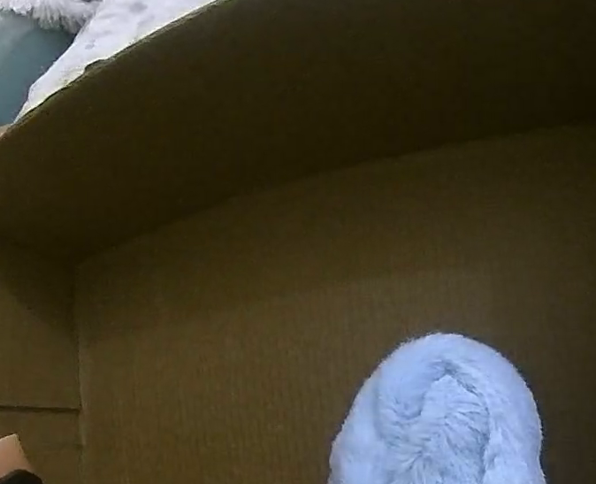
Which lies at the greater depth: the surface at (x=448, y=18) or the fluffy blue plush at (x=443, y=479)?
the surface at (x=448, y=18)
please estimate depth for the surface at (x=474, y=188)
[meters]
about 0.19 meters
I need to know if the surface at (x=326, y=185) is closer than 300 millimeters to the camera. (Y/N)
Y
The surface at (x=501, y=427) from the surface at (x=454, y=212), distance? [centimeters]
about 12 centimeters
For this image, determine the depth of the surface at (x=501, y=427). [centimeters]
about 9 centimeters
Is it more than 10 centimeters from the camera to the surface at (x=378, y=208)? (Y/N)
Y
